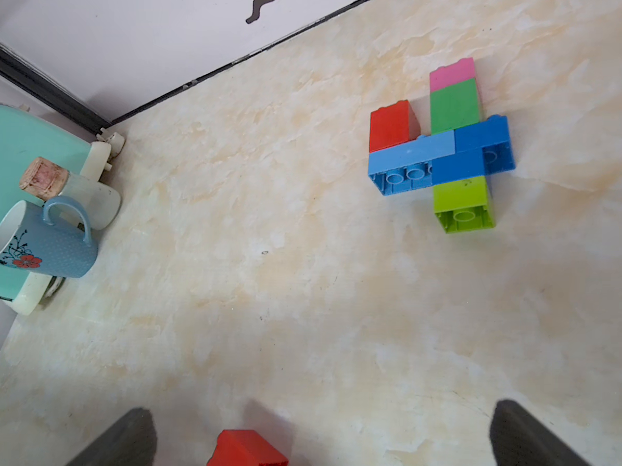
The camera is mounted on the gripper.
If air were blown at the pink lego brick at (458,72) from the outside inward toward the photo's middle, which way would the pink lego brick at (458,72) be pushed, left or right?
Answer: Left
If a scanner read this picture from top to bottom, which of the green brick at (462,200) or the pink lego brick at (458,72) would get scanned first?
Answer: The pink lego brick
